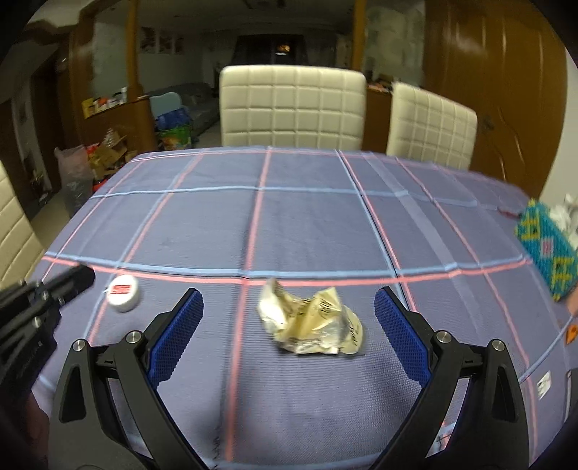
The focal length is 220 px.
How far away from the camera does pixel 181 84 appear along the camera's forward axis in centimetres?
346.1

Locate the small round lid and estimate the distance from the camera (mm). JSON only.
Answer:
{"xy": [124, 292], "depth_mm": 167}

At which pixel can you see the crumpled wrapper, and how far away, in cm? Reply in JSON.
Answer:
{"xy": [310, 323], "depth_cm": 15.0}

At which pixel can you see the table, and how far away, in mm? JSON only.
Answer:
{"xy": [296, 225], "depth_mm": 273}

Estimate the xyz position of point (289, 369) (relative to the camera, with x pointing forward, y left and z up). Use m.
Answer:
(0.144, -0.001, -0.102)

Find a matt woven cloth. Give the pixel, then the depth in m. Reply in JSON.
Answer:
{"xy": [202, 231], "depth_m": 0.258}

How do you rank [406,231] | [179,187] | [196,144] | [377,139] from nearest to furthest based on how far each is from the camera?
[406,231] < [179,187] < [377,139] < [196,144]

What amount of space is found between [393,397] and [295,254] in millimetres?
170

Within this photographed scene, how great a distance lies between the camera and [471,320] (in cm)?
16.5

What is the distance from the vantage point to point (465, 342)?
14.7cm

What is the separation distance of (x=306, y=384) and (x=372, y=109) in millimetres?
1978

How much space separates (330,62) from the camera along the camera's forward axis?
4.019 meters

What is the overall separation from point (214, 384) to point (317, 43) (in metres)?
6.097

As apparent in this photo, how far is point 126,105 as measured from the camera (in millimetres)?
1461

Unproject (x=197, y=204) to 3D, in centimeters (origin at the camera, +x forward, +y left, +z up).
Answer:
(29.9, 12.9, 3.9)

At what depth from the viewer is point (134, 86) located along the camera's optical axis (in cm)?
139.7

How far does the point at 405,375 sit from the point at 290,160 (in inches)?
15.53

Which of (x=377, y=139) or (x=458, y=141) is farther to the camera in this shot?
(x=377, y=139)

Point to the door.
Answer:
(494,80)

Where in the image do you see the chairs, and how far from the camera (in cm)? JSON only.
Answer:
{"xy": [292, 104], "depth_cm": 52.5}

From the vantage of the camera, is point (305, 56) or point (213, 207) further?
point (305, 56)

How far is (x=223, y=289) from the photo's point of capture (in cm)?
19.7

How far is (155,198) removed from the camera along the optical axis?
0.310 m
